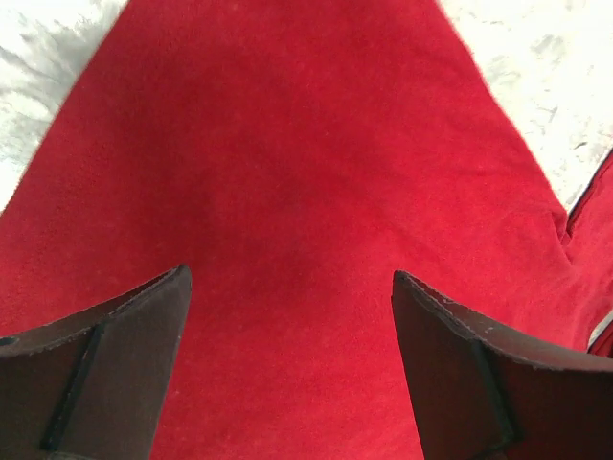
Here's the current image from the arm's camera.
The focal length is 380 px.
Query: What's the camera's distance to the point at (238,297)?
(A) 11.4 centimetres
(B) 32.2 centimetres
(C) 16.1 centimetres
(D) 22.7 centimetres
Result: D
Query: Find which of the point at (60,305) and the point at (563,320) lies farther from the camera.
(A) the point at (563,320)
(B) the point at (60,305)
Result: A
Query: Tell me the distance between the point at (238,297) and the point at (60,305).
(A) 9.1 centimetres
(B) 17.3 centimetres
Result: A
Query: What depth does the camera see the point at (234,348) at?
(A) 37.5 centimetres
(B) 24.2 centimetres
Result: B
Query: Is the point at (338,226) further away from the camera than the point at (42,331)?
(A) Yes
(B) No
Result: A
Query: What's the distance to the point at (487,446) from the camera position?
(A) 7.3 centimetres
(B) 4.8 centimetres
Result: A
